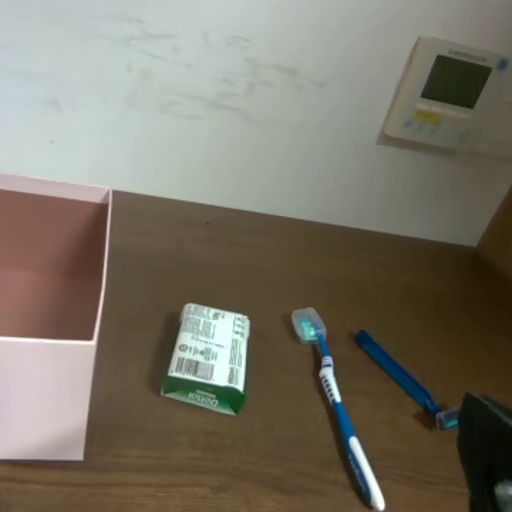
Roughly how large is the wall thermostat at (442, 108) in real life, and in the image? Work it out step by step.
True size ≈ 12.3 cm
Endpoints: (433, 144), (459, 45)
Size in pixels = √((459 - 433)² + (144 - 45)²) = 102 px
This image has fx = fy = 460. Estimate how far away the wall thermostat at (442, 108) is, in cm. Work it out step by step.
Distance = focal length · true size / size in pixels = 460 · 12.3 / 102 = 55.5 cm
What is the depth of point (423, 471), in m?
0.317
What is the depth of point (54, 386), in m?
0.230
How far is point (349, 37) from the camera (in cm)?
54.7
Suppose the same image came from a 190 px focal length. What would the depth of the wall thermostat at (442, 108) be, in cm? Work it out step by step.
Distance = focal length · true size / size in pixels = 190 · 12.3 / 102 = 22.9 cm
